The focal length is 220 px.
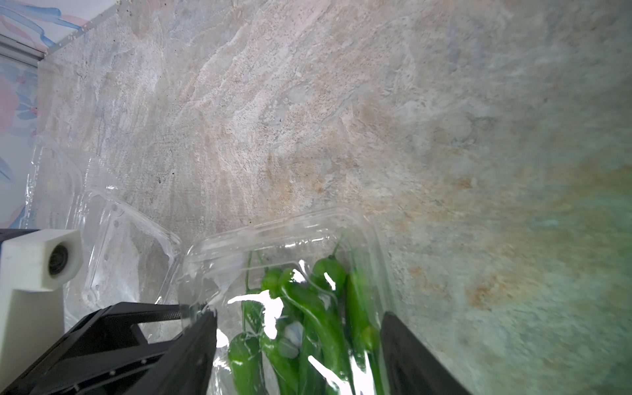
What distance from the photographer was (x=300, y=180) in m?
0.186

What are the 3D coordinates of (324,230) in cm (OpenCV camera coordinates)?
(1.6, 2.5, 17.7)

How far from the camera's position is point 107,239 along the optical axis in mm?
321

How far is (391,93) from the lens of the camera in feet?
0.513

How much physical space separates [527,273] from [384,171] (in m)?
0.095

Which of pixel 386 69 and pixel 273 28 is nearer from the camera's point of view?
pixel 386 69

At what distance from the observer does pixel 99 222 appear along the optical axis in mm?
331

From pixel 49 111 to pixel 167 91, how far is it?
1.187ft

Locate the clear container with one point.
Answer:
(280,230)

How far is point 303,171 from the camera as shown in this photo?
0.186m

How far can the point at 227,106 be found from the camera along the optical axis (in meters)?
0.223

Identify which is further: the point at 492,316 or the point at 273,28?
the point at 273,28

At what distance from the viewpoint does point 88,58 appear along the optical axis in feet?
1.166

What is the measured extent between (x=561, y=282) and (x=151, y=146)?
0.379 metres

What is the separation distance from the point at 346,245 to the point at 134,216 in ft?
0.928

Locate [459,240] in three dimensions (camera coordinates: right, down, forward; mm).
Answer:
(97, 25, 138)

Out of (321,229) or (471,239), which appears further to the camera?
(321,229)

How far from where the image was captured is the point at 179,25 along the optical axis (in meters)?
0.257

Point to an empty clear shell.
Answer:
(112, 222)
